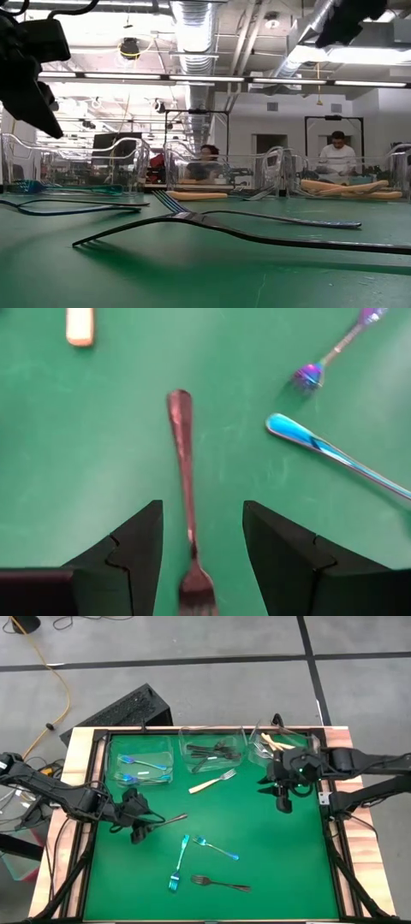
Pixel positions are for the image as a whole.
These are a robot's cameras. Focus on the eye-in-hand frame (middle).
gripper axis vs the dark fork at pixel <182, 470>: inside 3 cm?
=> Yes.
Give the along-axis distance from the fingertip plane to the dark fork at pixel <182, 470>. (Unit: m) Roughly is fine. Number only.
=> 0.09
